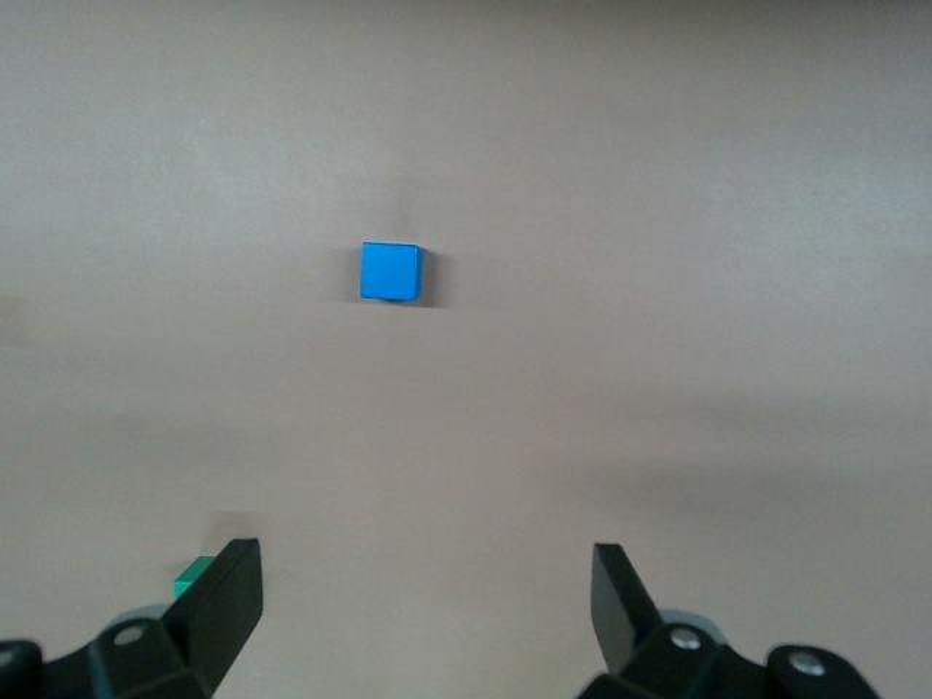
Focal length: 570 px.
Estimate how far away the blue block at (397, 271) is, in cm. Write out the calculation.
Physical size: about 5.1 cm
Opposite edges: (362, 270), (420, 273)
Apparent size = sqrt((420 - 362)^2 + (273 - 270)^2) = 58 px
Depth = focal length * physical size / apparent size = 570 * 5.1 / 58 = 50.1 cm
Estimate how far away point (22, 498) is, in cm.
59.7
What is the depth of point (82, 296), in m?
0.561
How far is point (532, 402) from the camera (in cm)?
55.5
